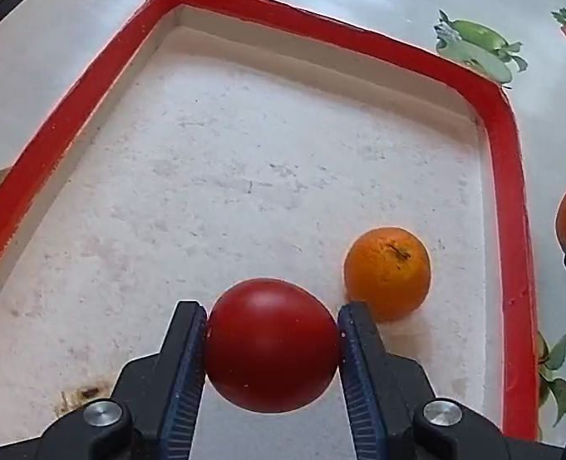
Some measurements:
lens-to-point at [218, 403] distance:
171 mm
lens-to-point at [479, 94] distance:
276 mm
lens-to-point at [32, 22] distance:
237 mm
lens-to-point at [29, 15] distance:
237 mm
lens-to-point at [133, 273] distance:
191 mm
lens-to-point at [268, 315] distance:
111 mm
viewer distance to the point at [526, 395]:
168 mm
